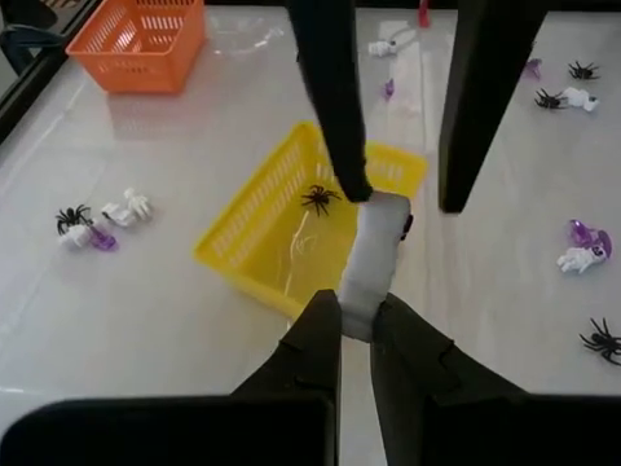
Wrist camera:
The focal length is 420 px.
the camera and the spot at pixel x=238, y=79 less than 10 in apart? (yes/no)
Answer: No.
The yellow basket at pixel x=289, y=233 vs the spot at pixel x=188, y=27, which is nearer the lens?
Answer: The yellow basket at pixel x=289, y=233.
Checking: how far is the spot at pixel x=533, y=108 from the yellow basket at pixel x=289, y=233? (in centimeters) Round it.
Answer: 29 cm.
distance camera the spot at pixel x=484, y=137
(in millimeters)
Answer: 83 mm.
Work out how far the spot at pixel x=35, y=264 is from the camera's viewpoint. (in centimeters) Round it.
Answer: 34 cm.
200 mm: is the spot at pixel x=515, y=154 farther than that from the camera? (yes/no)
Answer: Yes.
